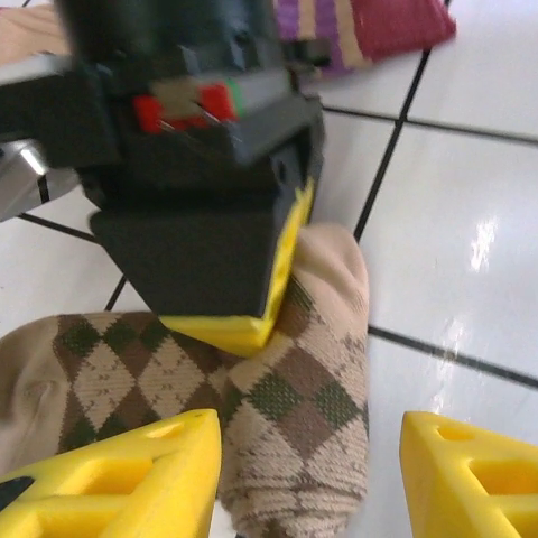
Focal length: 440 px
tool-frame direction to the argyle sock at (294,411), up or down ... Down
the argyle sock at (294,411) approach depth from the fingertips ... 3.0 centimeters
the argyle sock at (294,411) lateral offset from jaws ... Left by 0.4 centimeters
